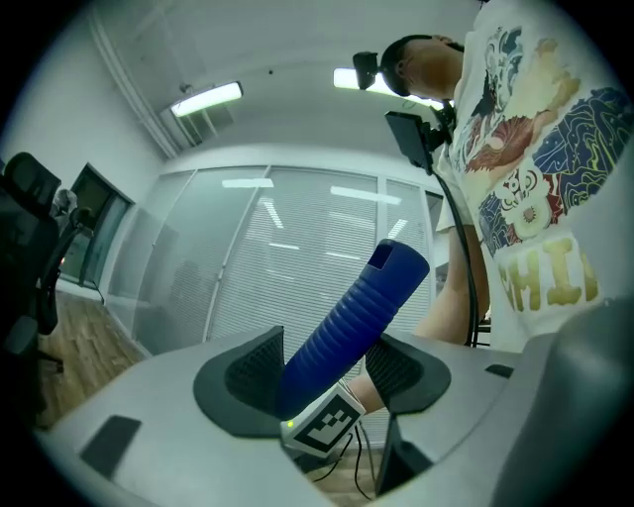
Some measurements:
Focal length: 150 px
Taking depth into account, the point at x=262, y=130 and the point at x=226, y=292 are 2.40 m apart.
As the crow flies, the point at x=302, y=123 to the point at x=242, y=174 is 1.31 m.
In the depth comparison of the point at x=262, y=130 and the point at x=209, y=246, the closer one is the point at x=209, y=246.
